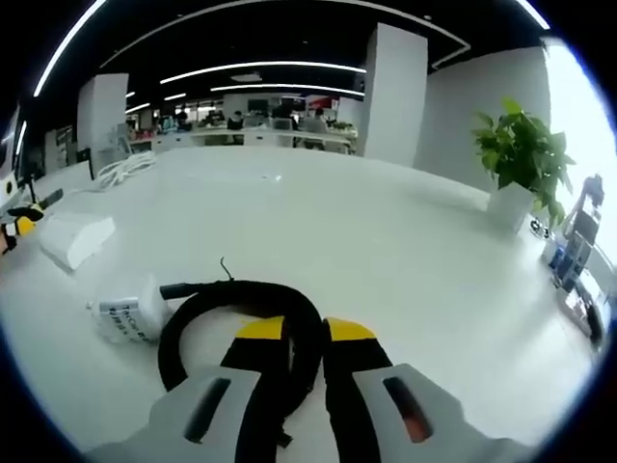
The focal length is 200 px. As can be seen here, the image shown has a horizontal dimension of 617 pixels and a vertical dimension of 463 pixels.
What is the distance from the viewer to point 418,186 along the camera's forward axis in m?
0.554

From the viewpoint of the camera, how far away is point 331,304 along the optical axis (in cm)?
15.1

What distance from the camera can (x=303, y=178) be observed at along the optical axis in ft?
1.475

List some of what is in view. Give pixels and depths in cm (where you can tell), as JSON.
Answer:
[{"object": "plant", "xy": [522, 154]}, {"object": "charger", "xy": [125, 318]}, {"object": "strip", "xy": [258, 288], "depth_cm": 13.1}]

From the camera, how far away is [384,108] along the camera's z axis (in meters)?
2.076

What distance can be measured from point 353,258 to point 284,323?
125mm

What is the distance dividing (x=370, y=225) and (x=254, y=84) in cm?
550.9

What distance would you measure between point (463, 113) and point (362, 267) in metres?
3.096

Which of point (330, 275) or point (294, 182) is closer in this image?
point (330, 275)

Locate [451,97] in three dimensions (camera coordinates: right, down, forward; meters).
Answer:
(2.178, -2.003, 1.977)

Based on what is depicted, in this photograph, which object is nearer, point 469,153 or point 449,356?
point 449,356

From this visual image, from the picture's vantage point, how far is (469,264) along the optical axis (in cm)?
21.0

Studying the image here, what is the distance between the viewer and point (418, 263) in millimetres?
206

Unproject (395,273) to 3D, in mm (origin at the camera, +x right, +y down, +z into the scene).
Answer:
(90, 43, 190)

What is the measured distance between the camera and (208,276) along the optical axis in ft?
0.528

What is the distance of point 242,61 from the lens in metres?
3.314

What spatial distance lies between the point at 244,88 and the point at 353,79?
2773 millimetres

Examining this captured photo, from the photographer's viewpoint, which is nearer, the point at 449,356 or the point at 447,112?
the point at 449,356
